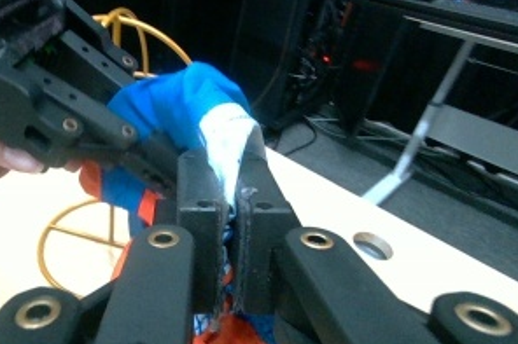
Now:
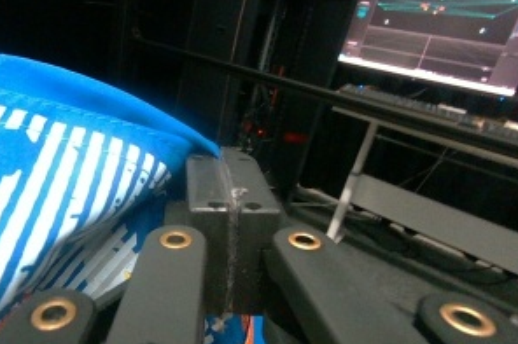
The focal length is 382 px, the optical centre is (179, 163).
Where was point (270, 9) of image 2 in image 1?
out of view
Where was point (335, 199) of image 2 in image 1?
[406, 134]
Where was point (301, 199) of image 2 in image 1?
[368, 133]
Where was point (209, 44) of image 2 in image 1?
out of view
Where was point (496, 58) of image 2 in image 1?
out of view
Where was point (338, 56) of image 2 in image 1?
out of view
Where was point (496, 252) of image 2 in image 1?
out of view
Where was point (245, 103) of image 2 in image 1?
[312, 26]
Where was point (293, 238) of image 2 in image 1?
on the gripper
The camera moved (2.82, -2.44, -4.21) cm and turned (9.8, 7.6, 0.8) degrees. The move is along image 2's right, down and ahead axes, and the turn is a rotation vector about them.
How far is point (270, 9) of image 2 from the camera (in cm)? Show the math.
Match in image 1: out of view, so can't triangulate
Estimated depth ≈ 204.9 cm
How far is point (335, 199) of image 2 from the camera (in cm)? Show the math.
Match in image 1: (406, 134)
Lens distortion: small
Corrected for the turn = (406, 134) rotated by (-9.8, -7.6, -0.8) degrees = (342, 197)
Parallax in x = 342 - 335 = 7 px, too small to triangulate
Estimated depth ≈ 213.6 cm
